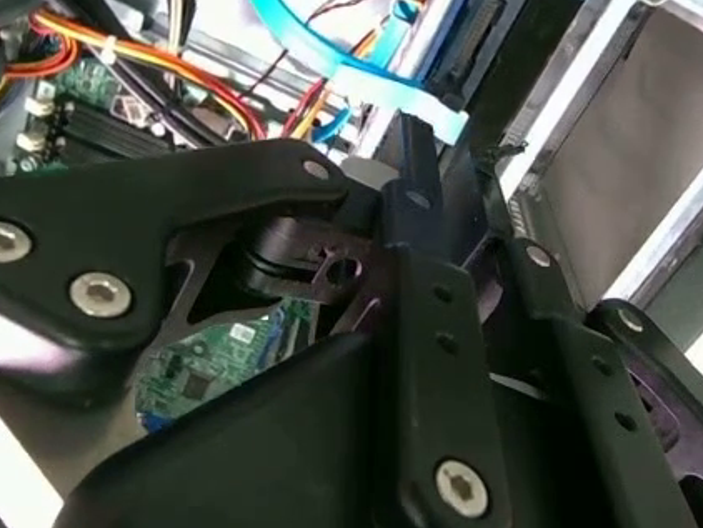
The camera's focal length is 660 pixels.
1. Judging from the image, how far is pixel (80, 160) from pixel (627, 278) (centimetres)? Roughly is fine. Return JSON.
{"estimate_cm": 28}
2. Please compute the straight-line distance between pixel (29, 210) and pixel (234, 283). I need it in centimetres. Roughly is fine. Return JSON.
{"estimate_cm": 4}
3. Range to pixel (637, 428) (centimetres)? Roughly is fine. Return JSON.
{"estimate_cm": 8}
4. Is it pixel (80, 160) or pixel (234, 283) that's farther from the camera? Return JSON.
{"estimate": "pixel (80, 160)"}
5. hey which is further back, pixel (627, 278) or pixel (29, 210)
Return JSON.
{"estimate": "pixel (627, 278)"}
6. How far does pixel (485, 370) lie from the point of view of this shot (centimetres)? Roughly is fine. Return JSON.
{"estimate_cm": 8}
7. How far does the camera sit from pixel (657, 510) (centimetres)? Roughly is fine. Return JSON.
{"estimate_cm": 7}
